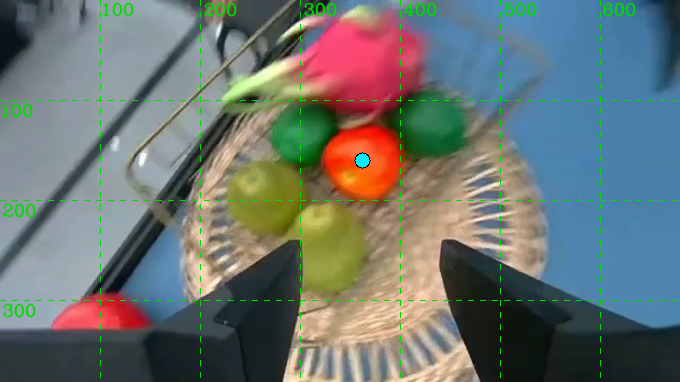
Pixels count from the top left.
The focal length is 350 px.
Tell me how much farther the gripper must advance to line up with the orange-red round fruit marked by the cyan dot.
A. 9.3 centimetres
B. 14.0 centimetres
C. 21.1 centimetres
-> C
